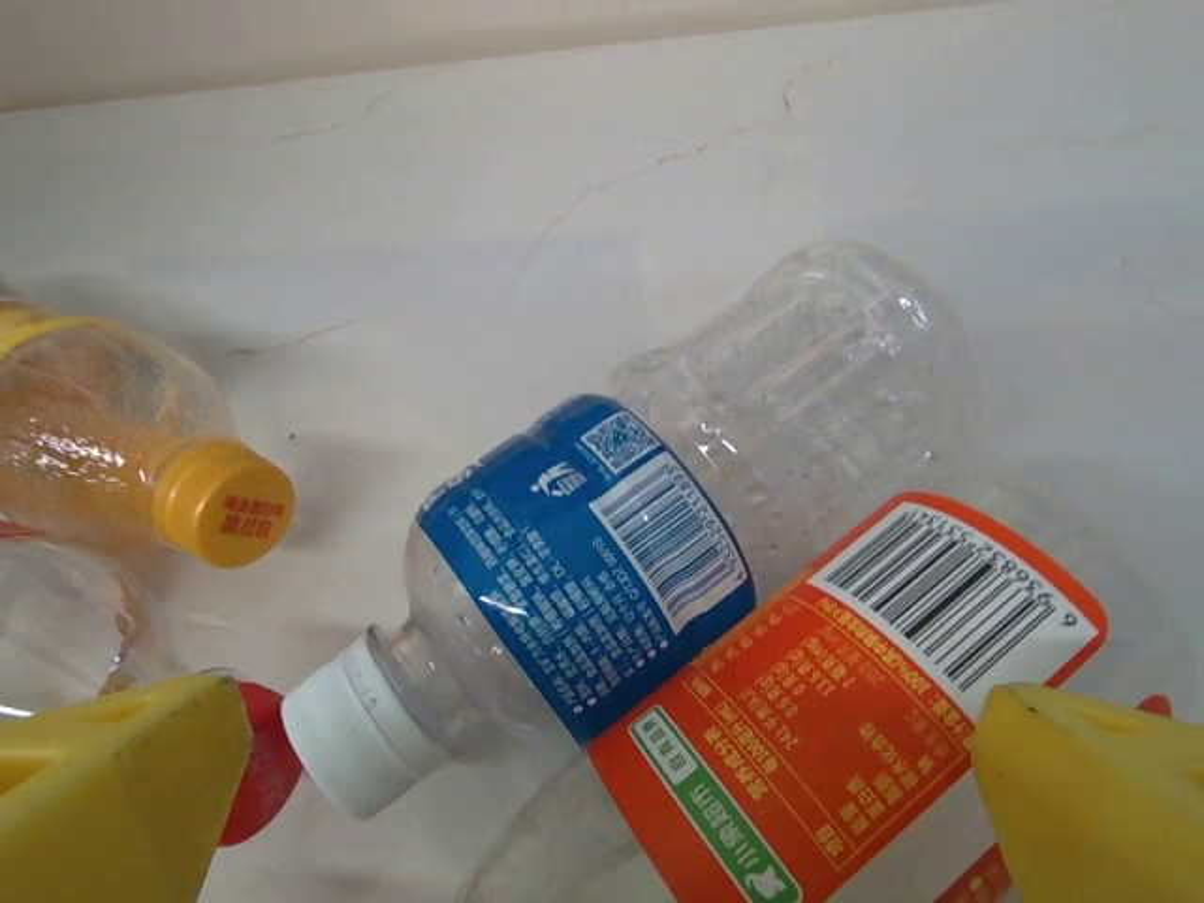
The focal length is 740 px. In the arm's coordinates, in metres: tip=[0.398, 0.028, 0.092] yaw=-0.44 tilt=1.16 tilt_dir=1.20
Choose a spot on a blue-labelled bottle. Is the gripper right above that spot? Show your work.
Blue-labelled bottle: at (584, 565)
Spot straight below the gripper: (631, 770)
Error right in the image ≈ -0.007 m
Error up in the image ≈ 0.034 m
Image right, in the arm's axes = (cos(yaw), sin(yaw)) = (cos(-0.44), sin(-0.44)) = (0.905, -0.426)
Image up, in the arm's axes = (-sin(yaw), cos(yaw)) = (0.426, 0.905)
Move = error right * image right + error up * image up = -0.007 * (0.905, -0.426) + 0.034 * (0.426, 0.905) = (0.008, 0.034) m
Goal = tip + move = (0.398, 0.028) + (0.008, 0.034) = (0.406, 0.062) m
Distance to move = sqrt(0.008^2 + 0.034^2) = 0.035 m
Lined up (within 0.02 m)? 0.035 >= 0.02, so no
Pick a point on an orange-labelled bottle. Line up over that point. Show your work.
Orange-labelled bottle: at (885, 697)
Spot straight below the gripper: (631, 770)
Error right in the image ≈ 0.039 m
Error up in the image ≈ 0.007 m
Image right, in the arm's axes = (cos(yaw), sin(yaw)) = (cos(-0.44), sin(-0.44)) = (0.905, -0.426)
Image up, in the arm's axes = (-sin(yaw), cos(yaw)) = (0.426, 0.905)
Move = error right * image right + error up * image up = 0.039 * (0.905, -0.426) + 0.007 * (0.426, 0.905) = (0.038, -0.010) m
Goal = tip + move = (0.398, 0.028) + (0.038, -0.010) = (0.436, 0.018) m
Distance to move = sqrt(0.038^2 + (-0.010)^2) = 0.039 m
Lined up to begin with (within 0.02 m)? 0.039 >= 0.02, so no
